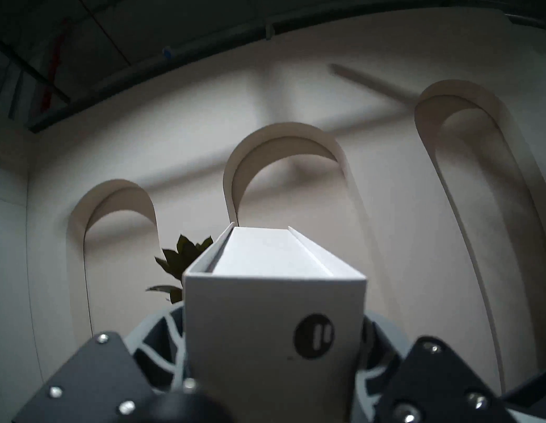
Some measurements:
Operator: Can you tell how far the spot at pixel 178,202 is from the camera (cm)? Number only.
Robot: 164.9
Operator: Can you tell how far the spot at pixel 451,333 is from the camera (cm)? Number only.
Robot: 123.7
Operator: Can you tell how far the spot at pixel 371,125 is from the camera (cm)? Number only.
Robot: 161.7
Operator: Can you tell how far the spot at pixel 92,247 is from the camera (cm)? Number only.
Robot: 185.8
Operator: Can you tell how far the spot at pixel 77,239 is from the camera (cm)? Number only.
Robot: 182.0
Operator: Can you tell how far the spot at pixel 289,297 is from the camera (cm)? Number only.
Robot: 7.4
